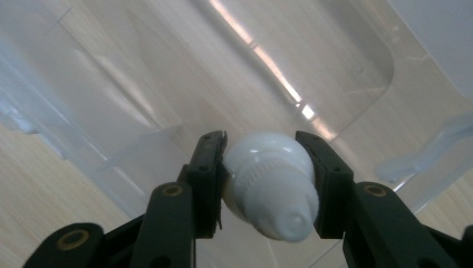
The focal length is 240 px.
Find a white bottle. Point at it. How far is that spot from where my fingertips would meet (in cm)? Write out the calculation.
Where the fingertips would meet: at (255, 148), depth: about 11.2 cm
White bottle: at (268, 190), depth: about 6.9 cm
Forward = object depth - fingertip depth = 6.9 - 11.2 = -4.3 cm
Right of the fingertips: about 0.0 cm
Down from the fingertips: about 1.0 cm
Total distance = sqrt(forward^2 + right^2 + down^2) = sqrt((-4.3)^2 + 0.0^2 + 1.0^2) = 4.4 cm
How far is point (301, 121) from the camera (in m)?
0.196
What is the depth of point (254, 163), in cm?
7.9
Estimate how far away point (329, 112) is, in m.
0.196
